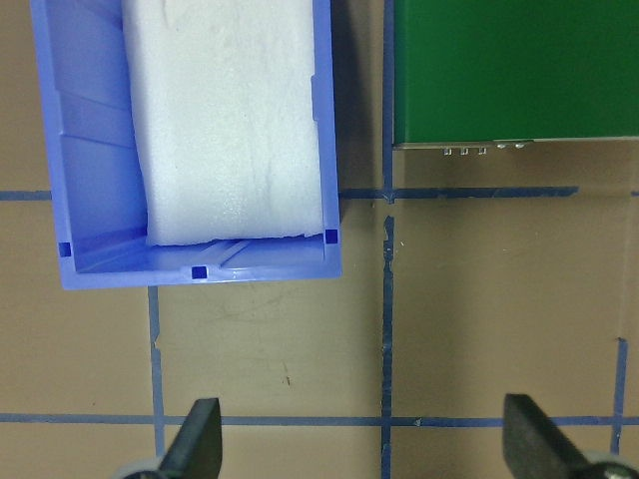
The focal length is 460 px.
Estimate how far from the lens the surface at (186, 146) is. 0.417 m
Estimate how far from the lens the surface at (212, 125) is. 0.414 m
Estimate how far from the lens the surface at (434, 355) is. 0.473 m
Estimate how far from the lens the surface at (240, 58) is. 0.408 m
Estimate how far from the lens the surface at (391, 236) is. 0.458 m
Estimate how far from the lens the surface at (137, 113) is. 0.414 m
